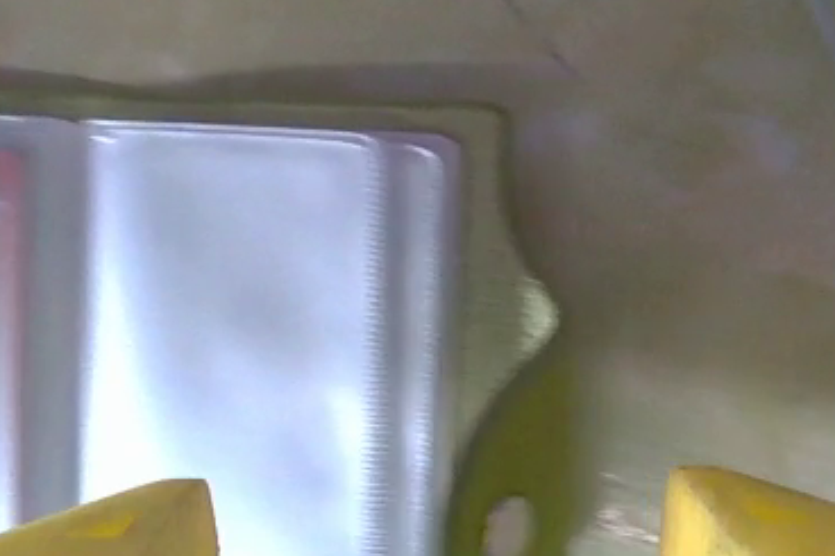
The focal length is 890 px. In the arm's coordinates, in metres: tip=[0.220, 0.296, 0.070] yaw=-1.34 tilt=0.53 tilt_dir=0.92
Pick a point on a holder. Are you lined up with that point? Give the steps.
Holder: at (257, 352)
Spot straight below the gripper: (547, 389)
Gap right in the picture ≈ -0.047 m
Gap up in the picture ≈ 0.006 m
Picture right, in the arm's axes = (cos(yaw), sin(yaw)) = (cos(-1.34), sin(-1.34)) = (0.229, -0.973)
Picture up, in the arm's axes = (-sin(yaw), cos(yaw)) = (0.973, 0.229)
Move = gap right × picture right + gap up × picture up = -0.047 × (0.229, -0.973) + 0.006 × (0.973, 0.229) = (-0.005, 0.047) m
Goal = tip + move = (0.220, 0.296) + (-0.005, 0.047) = (0.215, 0.343) m
Distance to move = √((-0.005)² + 0.047²) = 0.047 m
Lined up (within 0.02 m)? 0.047 ≥ 0.02, so no
